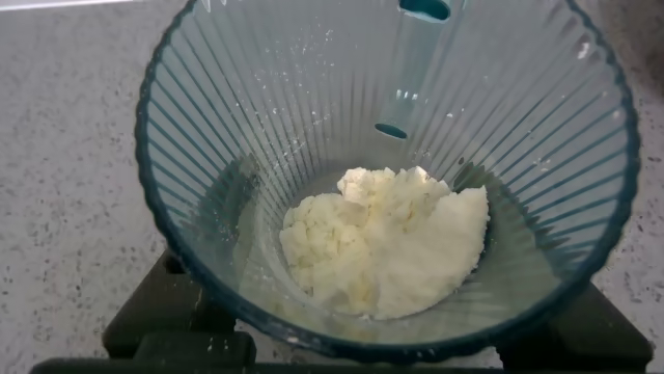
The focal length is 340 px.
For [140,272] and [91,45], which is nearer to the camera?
[140,272]

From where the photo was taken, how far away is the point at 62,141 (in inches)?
9.43

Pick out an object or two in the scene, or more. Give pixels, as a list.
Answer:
- cup [259, 114]

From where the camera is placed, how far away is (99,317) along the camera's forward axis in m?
0.173

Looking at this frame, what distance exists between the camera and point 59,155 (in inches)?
9.20

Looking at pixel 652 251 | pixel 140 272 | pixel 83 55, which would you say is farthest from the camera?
pixel 83 55

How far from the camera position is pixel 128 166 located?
219 mm

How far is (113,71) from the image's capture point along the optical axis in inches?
10.57

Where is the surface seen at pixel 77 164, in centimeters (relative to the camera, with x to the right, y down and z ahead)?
(-17.0, -1.4, 22.7)

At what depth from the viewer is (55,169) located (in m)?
0.228

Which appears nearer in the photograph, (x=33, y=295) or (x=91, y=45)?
(x=33, y=295)

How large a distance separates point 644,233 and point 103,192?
0.969 feet

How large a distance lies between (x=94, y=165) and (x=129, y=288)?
0.314 ft

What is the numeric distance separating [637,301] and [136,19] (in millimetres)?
395

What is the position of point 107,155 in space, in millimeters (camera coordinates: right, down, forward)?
(-149, -21, 227)

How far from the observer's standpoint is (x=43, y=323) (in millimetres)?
176

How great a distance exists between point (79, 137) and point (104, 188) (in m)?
0.057

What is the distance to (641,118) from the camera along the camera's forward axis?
18.1 centimetres
